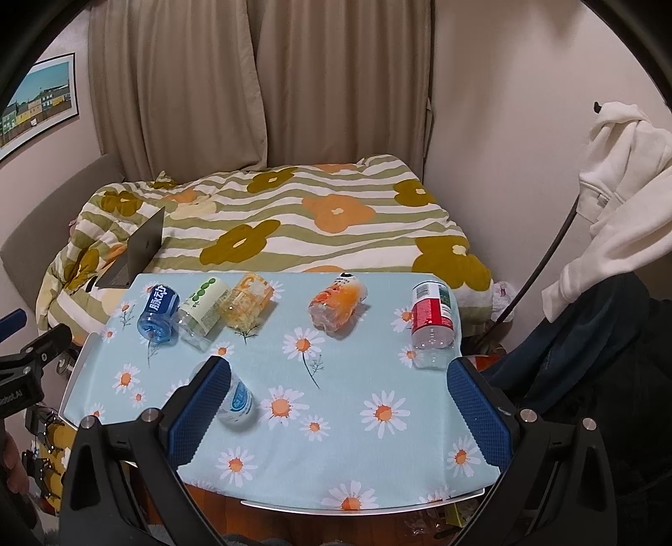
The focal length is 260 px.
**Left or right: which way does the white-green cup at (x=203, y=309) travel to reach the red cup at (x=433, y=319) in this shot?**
Right.

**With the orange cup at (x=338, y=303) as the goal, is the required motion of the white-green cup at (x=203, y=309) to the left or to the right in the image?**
Right.

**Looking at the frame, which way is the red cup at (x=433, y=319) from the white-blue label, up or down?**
Up.

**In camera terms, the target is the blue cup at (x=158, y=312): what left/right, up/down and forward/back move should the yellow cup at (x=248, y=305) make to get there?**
16.0 centimetres left, 1.3 centimetres down, 2.5 centimetres back.

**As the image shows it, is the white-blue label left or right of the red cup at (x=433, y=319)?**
Left.

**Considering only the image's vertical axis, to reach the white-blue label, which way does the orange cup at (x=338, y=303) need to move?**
Down.

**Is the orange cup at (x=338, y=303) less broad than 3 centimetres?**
Nope.

